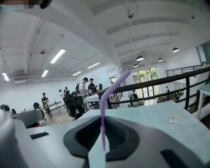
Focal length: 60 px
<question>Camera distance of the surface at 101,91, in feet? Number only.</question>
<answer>3.3</answer>
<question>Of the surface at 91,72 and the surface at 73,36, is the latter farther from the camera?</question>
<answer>No</answer>
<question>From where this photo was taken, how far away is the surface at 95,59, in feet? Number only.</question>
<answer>17.5</answer>
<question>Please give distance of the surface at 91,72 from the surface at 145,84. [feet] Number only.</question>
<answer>18.3</answer>
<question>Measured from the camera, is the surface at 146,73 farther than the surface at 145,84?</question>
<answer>Yes</answer>
